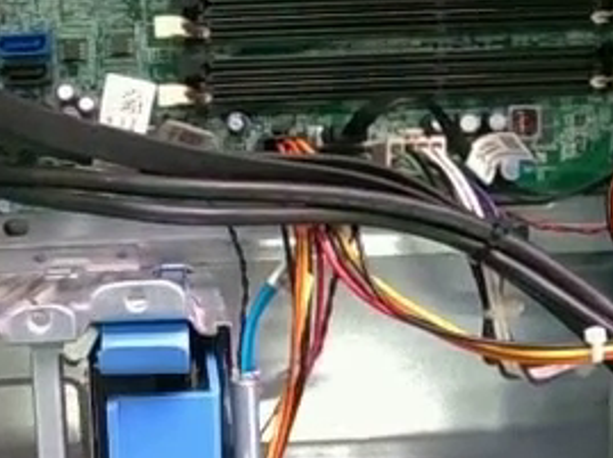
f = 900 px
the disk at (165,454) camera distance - 16 centimeters
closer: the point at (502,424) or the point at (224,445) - the point at (224,445)
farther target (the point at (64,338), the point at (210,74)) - the point at (210,74)
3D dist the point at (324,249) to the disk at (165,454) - 10 centimeters
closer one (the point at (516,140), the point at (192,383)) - the point at (192,383)
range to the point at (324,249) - 25 centimeters
